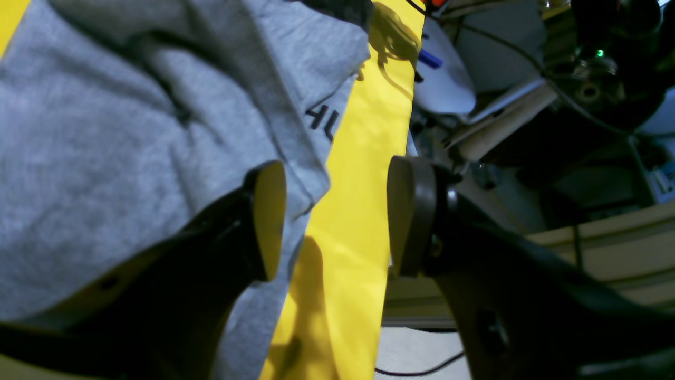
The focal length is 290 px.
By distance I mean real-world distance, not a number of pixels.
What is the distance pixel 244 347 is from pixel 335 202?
0.12m

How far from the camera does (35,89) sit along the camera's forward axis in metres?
0.13

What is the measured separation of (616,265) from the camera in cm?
16.7

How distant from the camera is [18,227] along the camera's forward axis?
11.0 centimetres

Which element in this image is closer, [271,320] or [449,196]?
[449,196]

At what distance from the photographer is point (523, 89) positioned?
1.01m

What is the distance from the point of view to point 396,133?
1.028 feet

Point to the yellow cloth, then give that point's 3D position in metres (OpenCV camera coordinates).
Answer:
(359, 158), at (0.015, -0.032, 0.268)

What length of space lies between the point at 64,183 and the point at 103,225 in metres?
0.02

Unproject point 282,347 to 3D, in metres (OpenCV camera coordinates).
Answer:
(-0.036, 0.092, 0.170)

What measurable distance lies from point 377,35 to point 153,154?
12.44 inches

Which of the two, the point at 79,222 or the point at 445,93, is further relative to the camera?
the point at 445,93

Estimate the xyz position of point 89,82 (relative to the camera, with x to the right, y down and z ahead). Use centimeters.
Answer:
(-12.5, -5.5, 13.9)

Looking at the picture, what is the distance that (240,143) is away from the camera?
174mm

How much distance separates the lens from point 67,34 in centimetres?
13.6

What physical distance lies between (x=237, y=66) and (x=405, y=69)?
0.884 feet

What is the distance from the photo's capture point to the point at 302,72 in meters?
0.25

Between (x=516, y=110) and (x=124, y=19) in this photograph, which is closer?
(x=124, y=19)
